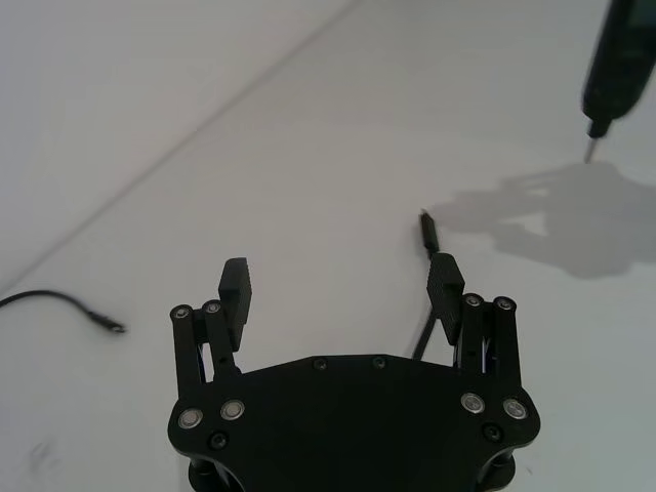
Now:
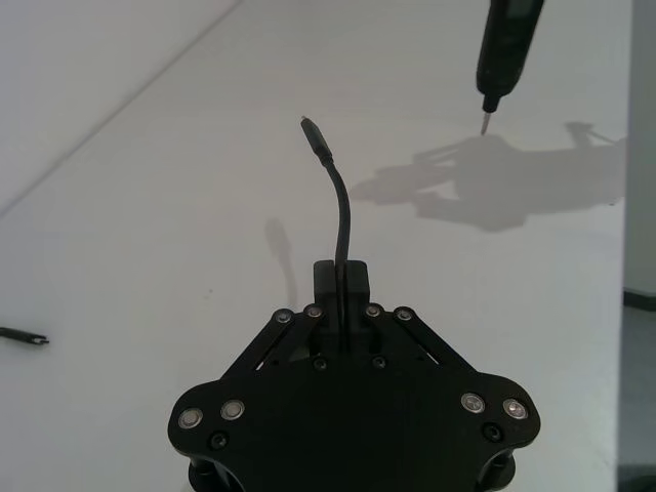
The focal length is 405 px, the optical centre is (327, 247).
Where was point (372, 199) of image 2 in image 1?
[448, 225]
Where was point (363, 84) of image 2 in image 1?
[457, 98]
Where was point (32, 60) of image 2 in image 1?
[151, 74]
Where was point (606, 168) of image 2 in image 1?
out of view
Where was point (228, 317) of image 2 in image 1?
[280, 332]
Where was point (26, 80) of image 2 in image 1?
[144, 91]
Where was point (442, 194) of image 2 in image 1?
[528, 227]
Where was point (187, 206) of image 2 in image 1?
[262, 215]
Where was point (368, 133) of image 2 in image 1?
[454, 152]
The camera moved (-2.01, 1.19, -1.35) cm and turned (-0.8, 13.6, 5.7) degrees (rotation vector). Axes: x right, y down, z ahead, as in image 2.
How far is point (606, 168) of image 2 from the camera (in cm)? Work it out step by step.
In image 1: out of view, so can't triangulate
Depth ≈ 26.8 cm
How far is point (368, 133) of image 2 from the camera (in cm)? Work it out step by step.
In image 1: (454, 152)
Lens distortion: small
Corrected for the turn = (454, 152) rotated by (0.8, -13.6, -5.7) degrees = (345, 143)
Disparity in x = 345 - 368 = -23 px
Pixels from centre = 345 - 327 = 18 px
Depth = (focal length · move right - pixels from centre · move ahead) / disparity = (405 · (-2.01) - 18 · (-1.35)) / (-23) = (-814.05 - (-24.3)) / (-23) = -789.75 / (-23) = 34.3 cm
